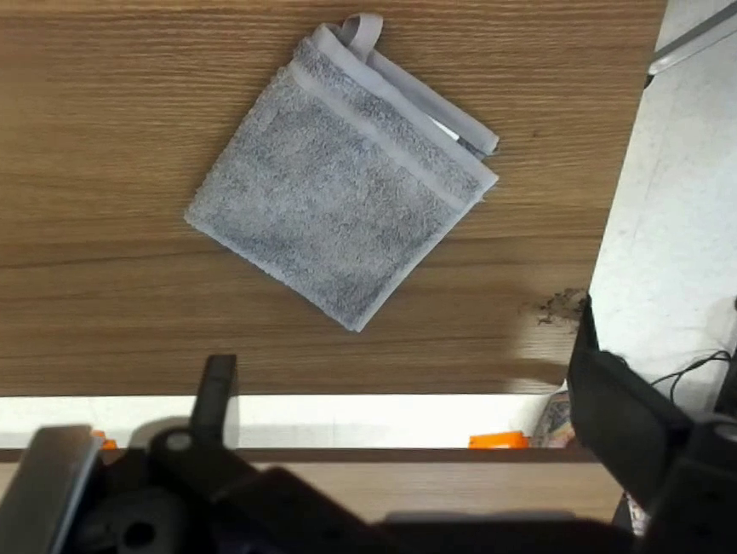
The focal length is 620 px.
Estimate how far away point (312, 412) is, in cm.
146.8
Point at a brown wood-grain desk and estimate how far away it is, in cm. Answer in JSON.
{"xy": [15, 256], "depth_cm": 52.6}
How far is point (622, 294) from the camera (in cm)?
136.6
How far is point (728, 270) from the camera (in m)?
1.33
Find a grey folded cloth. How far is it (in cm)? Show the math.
Pixel: (342, 182)
Endpoints: (257, 266), (425, 84)
Apparent size = √((425 - 257)² + (266 - 84)²) = 248 px
Physical size ≈ 18.5 cm
Depth = focal length × physical size / apparent size = 620 × 18.5 / 248 = 46.2 cm
